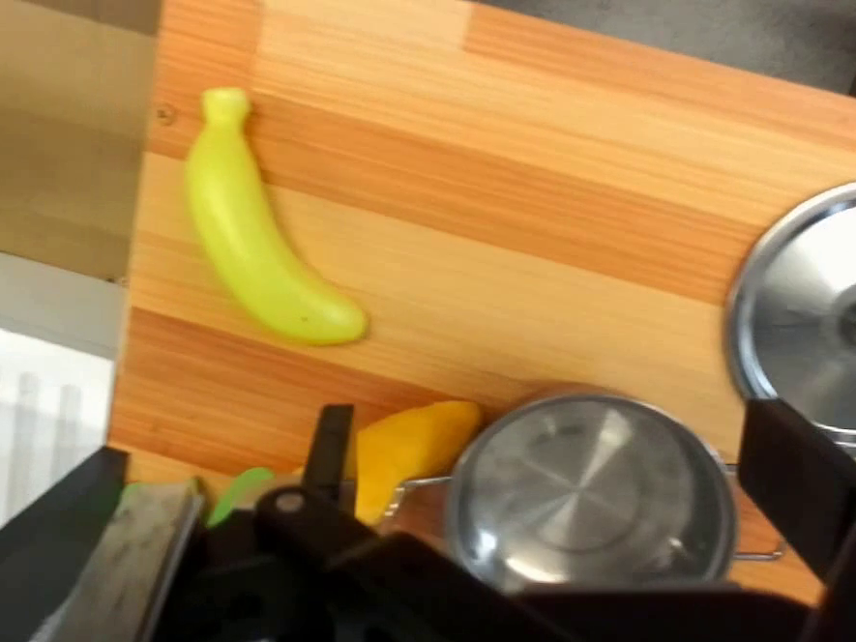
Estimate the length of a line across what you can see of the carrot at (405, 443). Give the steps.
True size ≈ 2.7 cm
Edge pixels: (386, 417), (430, 477)
Size in the image = √((430 - 386)² + (477 - 417)²) = 74 px
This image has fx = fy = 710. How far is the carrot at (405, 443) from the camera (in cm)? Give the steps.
Depth = focal length × true size / size in the image = 710 × 2.7 / 74 = 25.9 cm
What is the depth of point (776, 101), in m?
0.235
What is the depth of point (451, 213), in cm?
25.7
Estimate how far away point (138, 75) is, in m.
0.353
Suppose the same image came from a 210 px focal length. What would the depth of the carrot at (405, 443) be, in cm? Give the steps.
Depth = focal length × true size / size in the image = 210 × 2.7 / 74 = 7.7 cm
